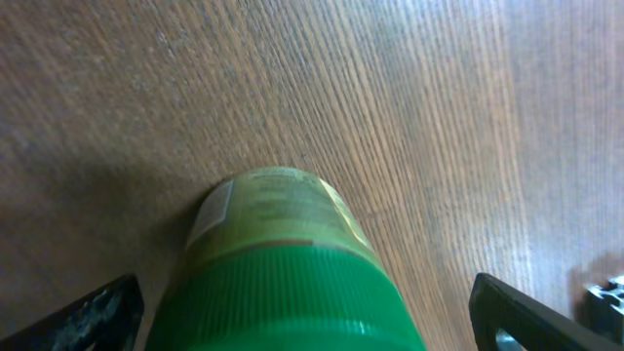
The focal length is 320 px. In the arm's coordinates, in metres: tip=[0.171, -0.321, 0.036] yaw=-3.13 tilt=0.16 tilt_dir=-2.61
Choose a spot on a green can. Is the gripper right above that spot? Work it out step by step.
Green can: pixel (283, 287)
Where the gripper would land: (294, 217)
Offset right in the picture ≈ -0.009 m
Offset up in the picture ≈ 0.025 m (as if seen from straight overhead; perspective puts the point's pixel below the landing spot)
Picture right, in the arm's axes = (cos(yaw), sin(yaw)) = (cos(-3.13), sin(-3.13)) = (-1.000, -0.012)
Picture up, in the arm's axes = (-sin(yaw), cos(yaw)) = (0.012, -1.000)
Move = offset right × picture right + offset up × picture up = -0.009 × (-1.000, -0.012) + 0.025 × (0.012, -1.000) = (0.009, -0.025) m
Goal = tip + move = (0.171, -0.321) + (0.009, -0.025) = (0.180, -0.346) m
Length of the move = √(0.009² + (-0.025)²) = 0.027 m
Lined up (within 0.02 m)? 0.027 ≥ 0.02, so no
